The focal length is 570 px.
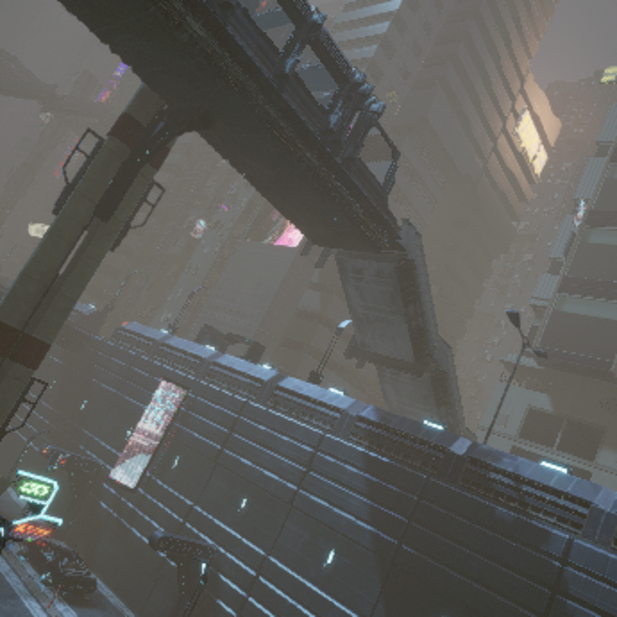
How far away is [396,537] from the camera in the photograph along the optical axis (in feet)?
72.5

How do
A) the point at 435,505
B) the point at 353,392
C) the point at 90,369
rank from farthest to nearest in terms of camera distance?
the point at 353,392, the point at 90,369, the point at 435,505

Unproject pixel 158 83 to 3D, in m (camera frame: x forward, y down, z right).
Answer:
(21.79, -8.07, -5.32)

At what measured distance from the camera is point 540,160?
75.5m

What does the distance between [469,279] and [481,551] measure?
5345 centimetres

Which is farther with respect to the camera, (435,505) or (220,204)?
(220,204)

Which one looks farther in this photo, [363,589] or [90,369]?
[90,369]

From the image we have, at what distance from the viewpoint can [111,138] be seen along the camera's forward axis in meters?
22.8

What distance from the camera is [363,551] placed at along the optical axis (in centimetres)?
2284

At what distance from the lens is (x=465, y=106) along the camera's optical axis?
61.1 metres

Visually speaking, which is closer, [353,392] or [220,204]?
[353,392]

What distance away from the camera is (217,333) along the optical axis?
4093 centimetres

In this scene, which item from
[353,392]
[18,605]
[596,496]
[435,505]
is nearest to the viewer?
[596,496]

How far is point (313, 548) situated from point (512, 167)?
59823mm

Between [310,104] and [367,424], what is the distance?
46.2ft

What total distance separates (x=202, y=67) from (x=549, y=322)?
31.6 meters

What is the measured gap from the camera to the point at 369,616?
70.1 ft

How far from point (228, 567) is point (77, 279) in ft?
47.7

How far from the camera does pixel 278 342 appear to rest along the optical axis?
5344 centimetres

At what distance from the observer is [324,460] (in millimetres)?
26045

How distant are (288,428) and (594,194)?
104ft

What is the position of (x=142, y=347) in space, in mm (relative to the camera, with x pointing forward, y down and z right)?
(40987, 2871, -11418)

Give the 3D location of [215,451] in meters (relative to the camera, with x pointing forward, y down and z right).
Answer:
(30.69, 7.71, -4.86)
